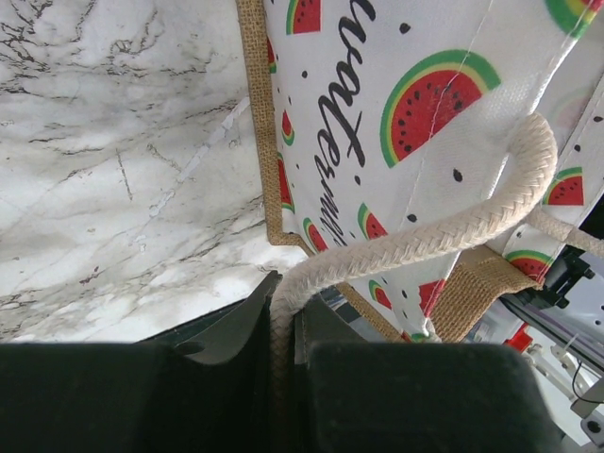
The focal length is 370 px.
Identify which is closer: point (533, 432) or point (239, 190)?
point (533, 432)

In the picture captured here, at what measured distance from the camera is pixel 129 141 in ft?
0.618

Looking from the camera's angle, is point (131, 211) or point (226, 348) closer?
point (226, 348)

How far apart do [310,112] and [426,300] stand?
10.3 cm

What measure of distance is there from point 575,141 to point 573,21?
15.5 centimetres

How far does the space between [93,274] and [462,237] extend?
0.210 meters

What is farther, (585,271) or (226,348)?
(585,271)

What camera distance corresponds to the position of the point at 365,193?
0.167 m

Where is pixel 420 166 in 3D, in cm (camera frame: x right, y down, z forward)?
(4.1, -2.3, 13.0)

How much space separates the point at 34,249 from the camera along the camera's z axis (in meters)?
0.190

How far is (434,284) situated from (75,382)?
126 millimetres

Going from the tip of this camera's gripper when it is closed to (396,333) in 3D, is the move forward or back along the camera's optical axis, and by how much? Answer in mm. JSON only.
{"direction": "forward", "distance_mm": 45}

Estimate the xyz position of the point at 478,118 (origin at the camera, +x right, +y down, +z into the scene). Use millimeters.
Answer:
(50, -33, 106)

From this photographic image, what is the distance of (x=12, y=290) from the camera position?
0.195m

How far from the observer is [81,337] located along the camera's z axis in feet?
0.784

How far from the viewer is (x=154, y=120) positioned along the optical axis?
190 millimetres

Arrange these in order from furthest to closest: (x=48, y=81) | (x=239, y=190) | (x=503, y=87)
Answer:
(x=239, y=190), (x=48, y=81), (x=503, y=87)

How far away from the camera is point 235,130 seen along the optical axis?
0.730 feet

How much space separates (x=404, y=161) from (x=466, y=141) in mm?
28

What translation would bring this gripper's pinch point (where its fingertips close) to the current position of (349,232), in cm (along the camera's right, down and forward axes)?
(3.1, -1.8, 4.9)

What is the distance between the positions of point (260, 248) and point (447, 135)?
20.3 cm

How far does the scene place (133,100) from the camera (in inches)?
7.03

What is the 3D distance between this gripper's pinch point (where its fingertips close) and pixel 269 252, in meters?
0.159

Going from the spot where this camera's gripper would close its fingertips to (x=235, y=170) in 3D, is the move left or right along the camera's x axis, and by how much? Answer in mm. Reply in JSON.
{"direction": "left", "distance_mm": 38}

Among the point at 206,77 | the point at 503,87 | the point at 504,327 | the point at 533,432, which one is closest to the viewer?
the point at 533,432

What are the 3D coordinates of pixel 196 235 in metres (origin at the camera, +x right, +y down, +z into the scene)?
(-0.073, 0.003, 0.250)

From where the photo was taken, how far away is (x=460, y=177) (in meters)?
0.118
